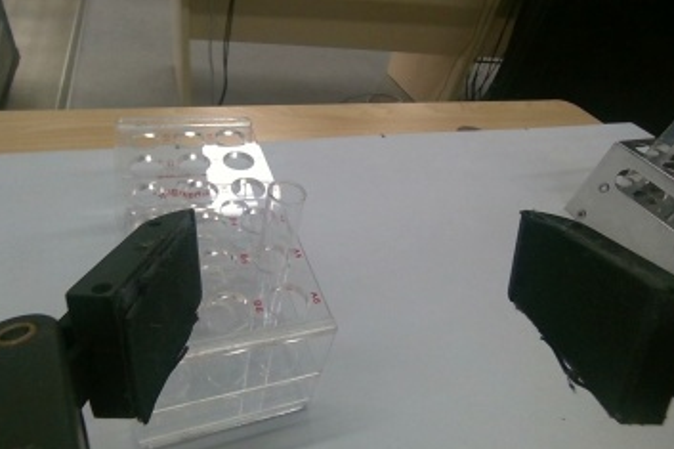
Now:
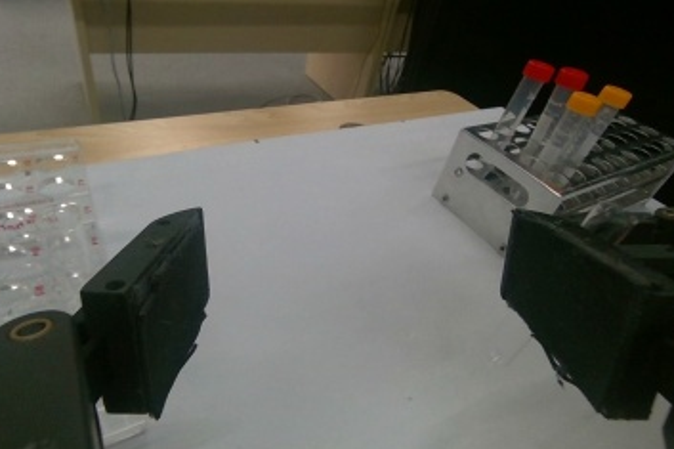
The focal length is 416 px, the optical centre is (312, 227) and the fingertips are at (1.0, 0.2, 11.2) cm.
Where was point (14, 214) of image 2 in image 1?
[203, 184]
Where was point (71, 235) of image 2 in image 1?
[255, 209]
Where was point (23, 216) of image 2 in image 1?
[211, 186]
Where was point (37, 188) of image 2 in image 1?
[220, 160]
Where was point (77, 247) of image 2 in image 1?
[262, 220]
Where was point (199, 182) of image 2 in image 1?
[330, 171]
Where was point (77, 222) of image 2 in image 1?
[257, 196]
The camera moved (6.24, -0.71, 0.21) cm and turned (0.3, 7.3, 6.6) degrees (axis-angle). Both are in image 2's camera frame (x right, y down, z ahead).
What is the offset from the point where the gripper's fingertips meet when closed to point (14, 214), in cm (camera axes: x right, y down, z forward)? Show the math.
Match in image 1: (203, 184)
Lens distortion: small
Corrected for the turn = (203, 184) rotated by (-0.3, -7.3, -6.6) degrees = (140, 201)
Parallax in x = 140 - 14 = 126 px
Pixels from centre = 140 - 312 = -172 px
Depth = (focal length * move right - pixels from centre * move ahead) / parallax = (416 * 6.24 - (-172) * 0.21) / 126 = (2595.84 - (-36.12)) / 126 = 2631.96 / 126 = 20.9 cm
Right of the camera ≈ -15.1 cm
Down from the camera ≈ -0.6 cm
From the fingertips = (right, down, depth) - fingertips = (-15.1, -0.6, 20.9) - (1.0, 0.2, 11.2) = (-16.1, -0.8, 9.7) cm
Between the fingers? no
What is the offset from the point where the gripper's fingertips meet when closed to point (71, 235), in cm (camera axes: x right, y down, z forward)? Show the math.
Match in image 1: (255, 209)
Lens distortion: small
Corrected for the turn = (255, 209) rotated by (-0.3, -7.3, -6.6) degrees = (198, 221)
Parallax in x = 198 - 71 = 127 px
Pixels from centre = 198 - 312 = -114 px
Depth = (focal length * move right - pixels from centre * move ahead) / parallax = (416 * 6.24 - (-114) * 0.21) / 127 = (2595.84 - (-23.94)) / 127 = 2619.78 / 127 = 20.6 cm
Right of the camera = (x - centre x) * depth / focal length = (71 - 312) * 20.6 / 416 = -11.9 cm
Down from the camera = (y - centre y) * depth / focal length = (235 - 227) * 20.6 / 416 = 0.4 cm
From the fingertips = (right, down, depth) - fingertips = (-11.9, 0.4, 20.6) - (1.0, 0.2, 11.2) = (-12.9, 0.2, 9.4) cm
Between the fingers? no
